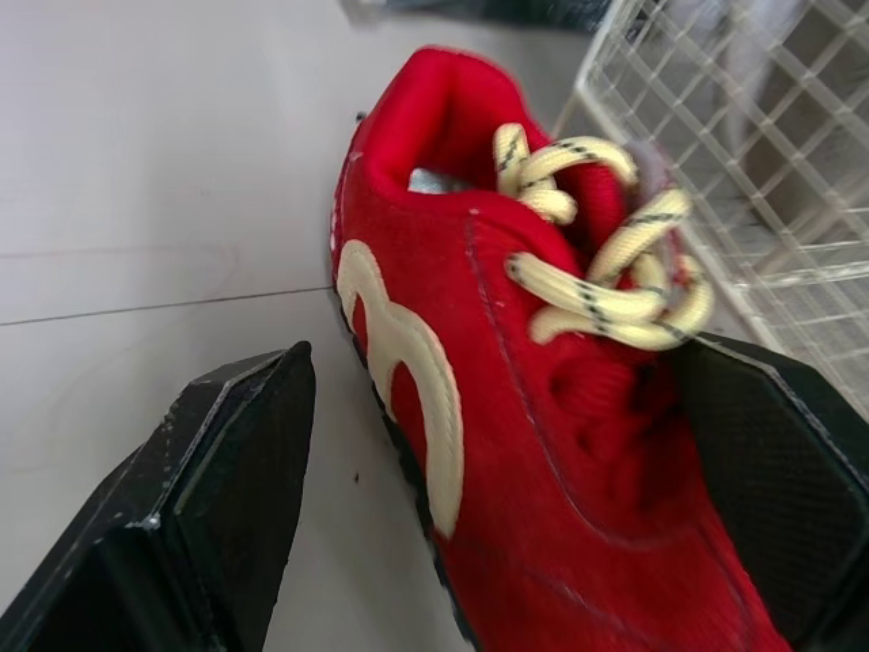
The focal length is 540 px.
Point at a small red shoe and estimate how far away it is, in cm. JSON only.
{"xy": [575, 529], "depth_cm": 7.8}
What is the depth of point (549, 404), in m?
0.084
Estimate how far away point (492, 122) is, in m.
0.127
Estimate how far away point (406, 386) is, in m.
0.104
